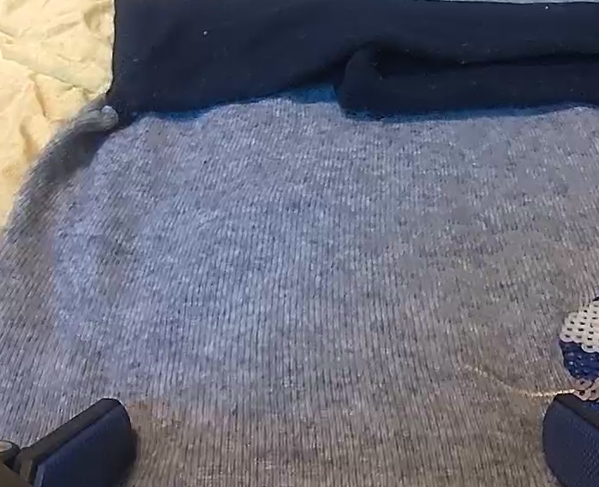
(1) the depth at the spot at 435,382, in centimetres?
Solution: 15.2 centimetres
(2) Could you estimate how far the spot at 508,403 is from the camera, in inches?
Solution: 5.8 inches
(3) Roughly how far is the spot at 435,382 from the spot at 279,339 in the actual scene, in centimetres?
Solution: 4.2 centimetres
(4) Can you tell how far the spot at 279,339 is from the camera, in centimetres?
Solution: 16.7 centimetres
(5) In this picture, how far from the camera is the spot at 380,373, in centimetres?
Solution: 15.6 centimetres
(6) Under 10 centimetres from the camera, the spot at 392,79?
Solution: no
